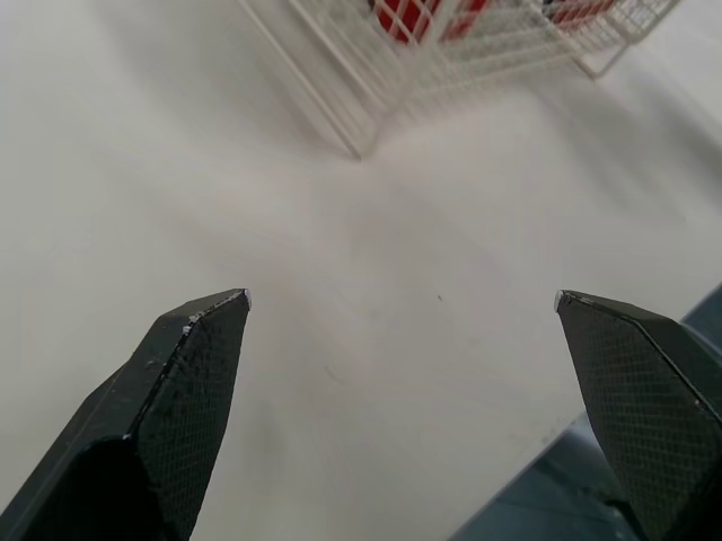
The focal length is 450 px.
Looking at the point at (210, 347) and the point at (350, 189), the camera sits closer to the point at (210, 347).
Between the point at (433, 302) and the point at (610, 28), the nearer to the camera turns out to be the point at (433, 302).
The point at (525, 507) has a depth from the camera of 17.0 cm.
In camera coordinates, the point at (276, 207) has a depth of 19.7 cm.
